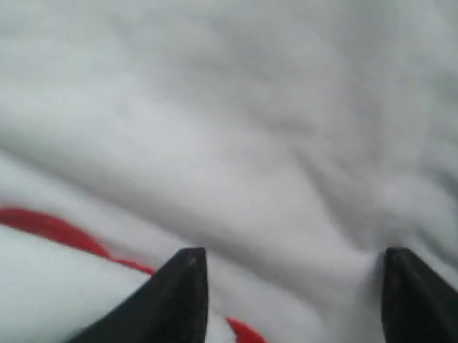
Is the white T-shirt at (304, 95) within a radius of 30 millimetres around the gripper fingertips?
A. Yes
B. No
B
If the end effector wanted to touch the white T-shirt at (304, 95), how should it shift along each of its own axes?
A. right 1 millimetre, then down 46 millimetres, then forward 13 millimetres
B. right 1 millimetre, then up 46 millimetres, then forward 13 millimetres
B
